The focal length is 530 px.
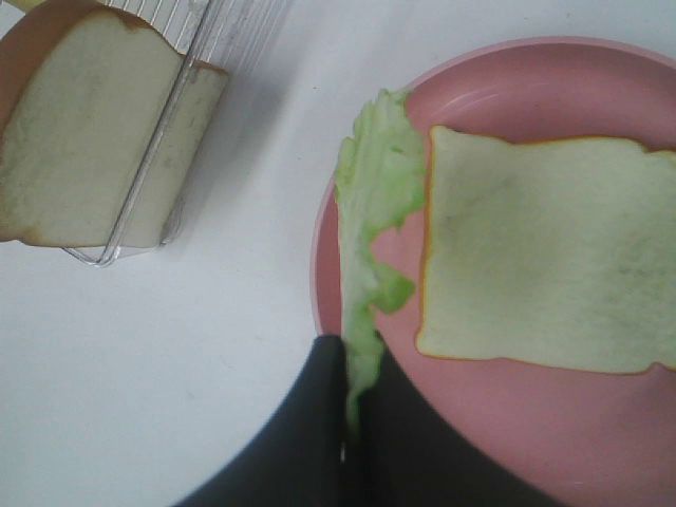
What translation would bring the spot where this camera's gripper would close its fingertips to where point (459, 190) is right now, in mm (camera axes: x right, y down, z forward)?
(54, -51, 116)

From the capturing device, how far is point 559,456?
0.24 metres

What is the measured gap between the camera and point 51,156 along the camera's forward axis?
19.6 cm

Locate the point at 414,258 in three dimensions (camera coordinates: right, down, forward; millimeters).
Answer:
(38, 11, 261)

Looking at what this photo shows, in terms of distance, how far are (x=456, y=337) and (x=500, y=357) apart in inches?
1.25

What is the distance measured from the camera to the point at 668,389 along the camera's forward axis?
9.25 inches

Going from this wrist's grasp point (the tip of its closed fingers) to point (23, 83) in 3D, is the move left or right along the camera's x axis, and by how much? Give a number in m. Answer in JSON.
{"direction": "left", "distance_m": 0.101}

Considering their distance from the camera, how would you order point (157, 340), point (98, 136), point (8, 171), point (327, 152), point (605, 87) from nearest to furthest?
1. point (8, 171)
2. point (98, 136)
3. point (605, 87)
4. point (327, 152)
5. point (157, 340)

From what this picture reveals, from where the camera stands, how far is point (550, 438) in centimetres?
24.5

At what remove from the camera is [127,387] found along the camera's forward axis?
312 mm

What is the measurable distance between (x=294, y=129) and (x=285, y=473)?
0.781 ft

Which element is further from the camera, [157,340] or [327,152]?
[157,340]

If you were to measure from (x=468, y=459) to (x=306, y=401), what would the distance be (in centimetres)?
2.8

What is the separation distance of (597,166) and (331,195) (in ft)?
0.38

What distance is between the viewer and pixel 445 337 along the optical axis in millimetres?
240

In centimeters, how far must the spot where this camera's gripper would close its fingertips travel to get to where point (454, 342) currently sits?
13.1

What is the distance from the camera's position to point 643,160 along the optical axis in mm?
221

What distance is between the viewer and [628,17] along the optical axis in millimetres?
248

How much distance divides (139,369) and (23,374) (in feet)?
0.27

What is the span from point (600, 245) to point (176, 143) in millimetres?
205

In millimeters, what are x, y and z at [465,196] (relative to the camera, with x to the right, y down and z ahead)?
(57, -17, 235)

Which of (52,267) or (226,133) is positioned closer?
(226,133)

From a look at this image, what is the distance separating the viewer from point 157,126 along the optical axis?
25.2 centimetres

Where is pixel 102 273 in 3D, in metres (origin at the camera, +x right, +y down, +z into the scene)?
(-0.140, 0.023, 0.318)

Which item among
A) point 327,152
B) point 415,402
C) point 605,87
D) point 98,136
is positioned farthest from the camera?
point 327,152

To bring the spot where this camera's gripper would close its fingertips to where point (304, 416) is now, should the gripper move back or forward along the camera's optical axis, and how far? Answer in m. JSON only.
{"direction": "back", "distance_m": 0.037}

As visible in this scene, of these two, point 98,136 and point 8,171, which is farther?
point 98,136
